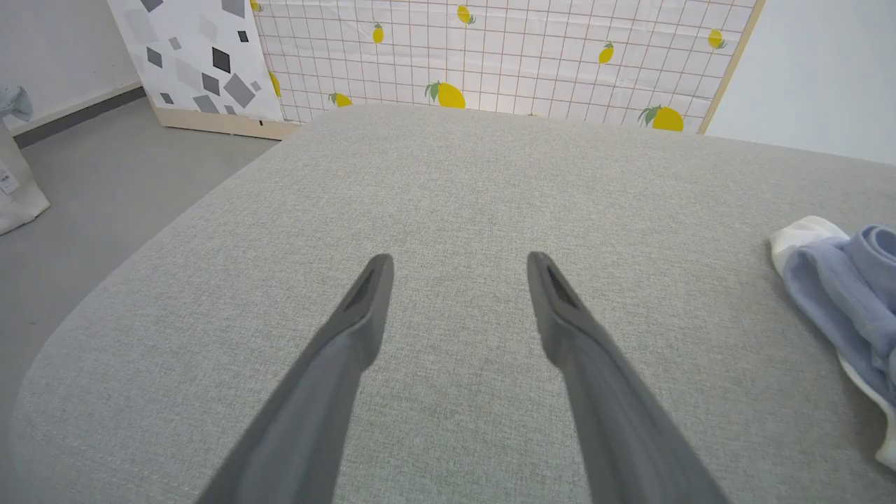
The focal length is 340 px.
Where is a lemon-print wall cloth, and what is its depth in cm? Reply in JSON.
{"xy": [614, 61], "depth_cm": 83.3}
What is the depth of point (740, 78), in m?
0.928
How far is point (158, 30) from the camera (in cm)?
103.8
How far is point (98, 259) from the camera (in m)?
0.784
